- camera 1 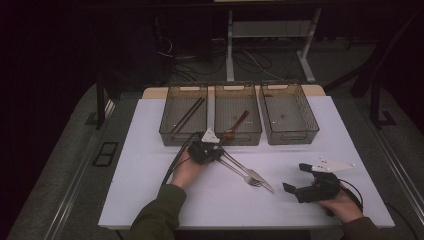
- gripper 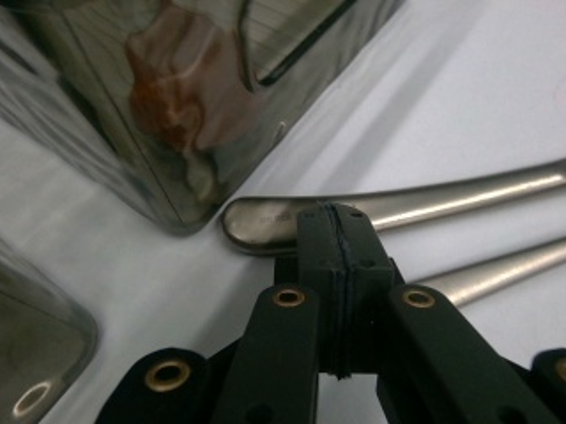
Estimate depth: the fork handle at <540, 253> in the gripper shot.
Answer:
112 millimeters
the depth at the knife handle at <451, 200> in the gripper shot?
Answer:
121 millimeters
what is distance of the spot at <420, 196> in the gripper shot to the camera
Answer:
122 millimeters
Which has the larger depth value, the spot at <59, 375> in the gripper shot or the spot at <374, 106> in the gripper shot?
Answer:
the spot at <374, 106> in the gripper shot
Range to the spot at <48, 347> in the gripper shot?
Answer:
83 millimeters
